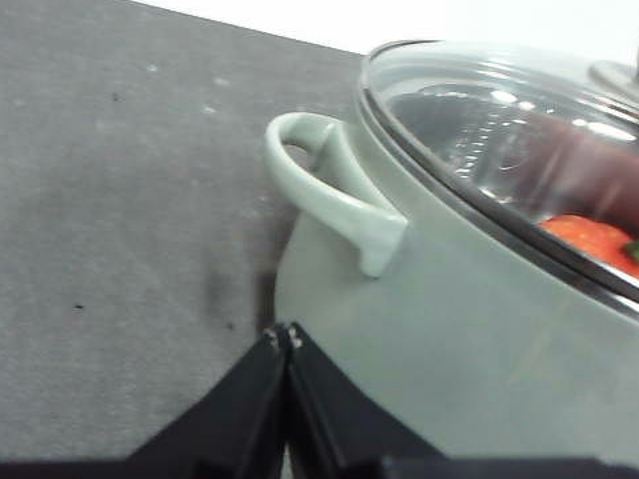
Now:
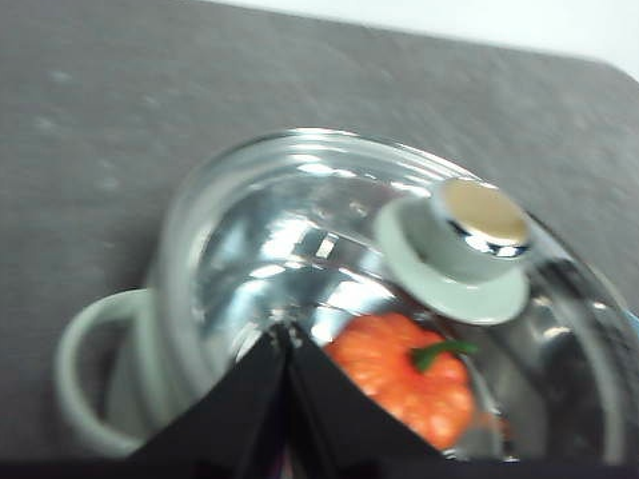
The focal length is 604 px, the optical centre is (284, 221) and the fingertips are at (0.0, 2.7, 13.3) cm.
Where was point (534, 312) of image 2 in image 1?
out of view
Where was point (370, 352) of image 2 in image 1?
[578, 235]
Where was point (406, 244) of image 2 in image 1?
[633, 77]
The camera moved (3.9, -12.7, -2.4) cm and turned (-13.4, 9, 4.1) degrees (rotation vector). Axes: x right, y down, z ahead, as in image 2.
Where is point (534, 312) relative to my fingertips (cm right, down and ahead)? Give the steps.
In image 1: out of view, so can't triangulate
Estimated depth ~ 34.7 cm
Right of the camera ~ 14.2 cm
Down from the camera ~ 5.2 cm
Offset = (right, down, depth) - fingertips = (14.2, 5.2, 34.7) - (0.0, 2.7, 13.3) = (14.2, 2.5, 21.4) cm
Between the fingers? no
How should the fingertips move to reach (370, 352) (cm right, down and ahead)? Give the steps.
In image 1: (578, 235)
Lens distortion: small
With the camera's turn undone = (578, 235) rotated by (13.4, -9, -4.1) degrees = (469, 78)
Parallax in y = 78 - 352 = -274 px
Pixels from centre = 78 - 221 = -143 px
Depth = (focal length * move down - pixels from centre * move ahead) / parallax = (604 * (-12.7) - (-143) * (-2.4)) / (-274) = (-7670.8 - 343.2) / (-274) = -8014 / (-274) = 29.2 cm
Right of the camera = (x - centre x) * depth / focal length = (370 - 284) * 29.2 / 604 = 4.2 cm
Down from the camera = (y - centre y) * depth / focal length = (352 - 221) * 29.2 / 604 = 6.3 cm
Offset = (right, down, depth) - fingertips = (4.2, 6.3, 29.2) - (0.0, 2.7, 13.3) = (4.2, 3.6, 15.9) cm
Between the fingers? no
